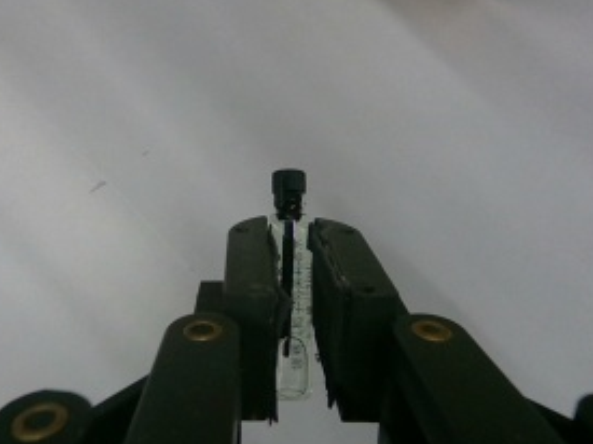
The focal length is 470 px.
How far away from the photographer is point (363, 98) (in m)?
0.169

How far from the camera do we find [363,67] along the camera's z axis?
171 millimetres

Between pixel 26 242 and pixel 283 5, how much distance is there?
123 millimetres

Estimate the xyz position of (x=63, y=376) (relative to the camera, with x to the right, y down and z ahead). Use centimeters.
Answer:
(-7.5, 5.0, 14.3)

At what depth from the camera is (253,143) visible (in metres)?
0.162

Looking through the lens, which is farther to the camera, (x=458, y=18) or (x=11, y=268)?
(x=458, y=18)

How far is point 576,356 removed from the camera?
16.2cm

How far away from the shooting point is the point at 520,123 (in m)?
0.173

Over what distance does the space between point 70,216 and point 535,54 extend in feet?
0.571

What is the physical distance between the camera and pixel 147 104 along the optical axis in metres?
0.161

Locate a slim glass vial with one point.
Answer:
(290, 216)

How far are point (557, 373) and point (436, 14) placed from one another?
0.131m

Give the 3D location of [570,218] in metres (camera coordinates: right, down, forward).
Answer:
(0.093, -0.001, 0.170)

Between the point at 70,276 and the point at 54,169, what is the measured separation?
1.48 inches

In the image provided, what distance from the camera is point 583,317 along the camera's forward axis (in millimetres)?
164

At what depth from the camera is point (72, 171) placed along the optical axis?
0.504 ft

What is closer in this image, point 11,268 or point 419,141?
point 11,268
